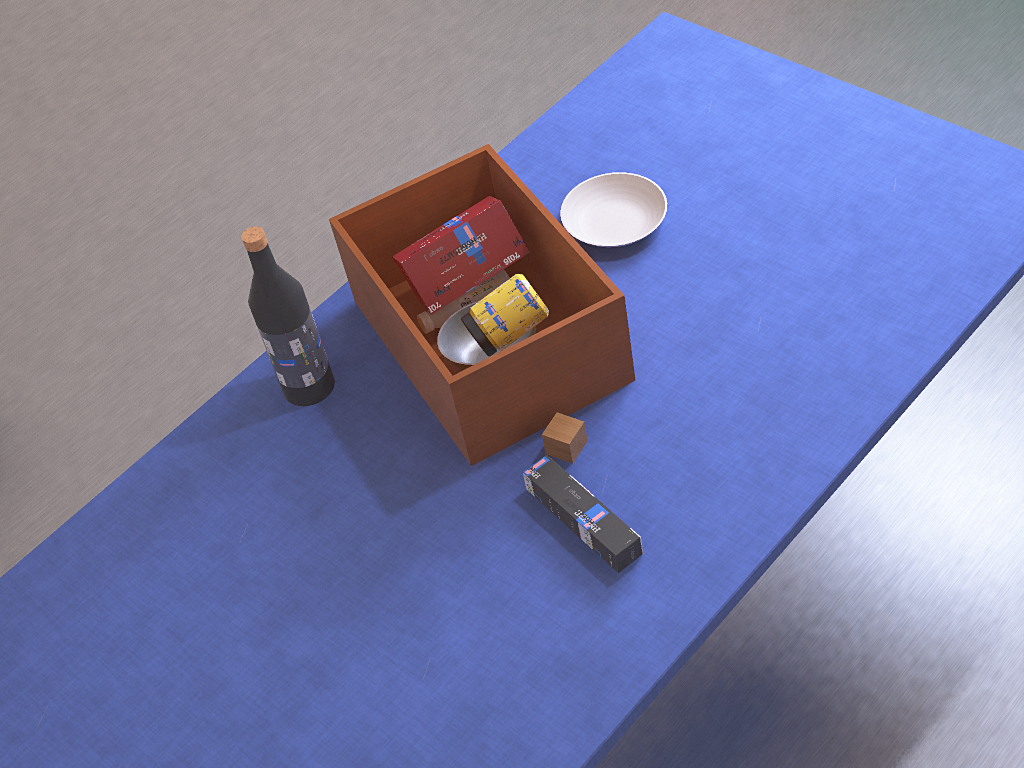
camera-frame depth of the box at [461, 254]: approx. 2.19 meters
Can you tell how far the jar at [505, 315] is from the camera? approx. 2.07 meters
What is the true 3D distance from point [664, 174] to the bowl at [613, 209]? approx. 0.11 meters
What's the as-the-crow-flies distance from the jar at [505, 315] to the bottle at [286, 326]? approx. 0.30 meters
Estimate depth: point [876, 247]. approx. 2.26 meters
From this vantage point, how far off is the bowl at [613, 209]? approx. 2.39 meters
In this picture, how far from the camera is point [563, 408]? approx. 2.12 meters
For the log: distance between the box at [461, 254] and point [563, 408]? approx. 0.27 meters
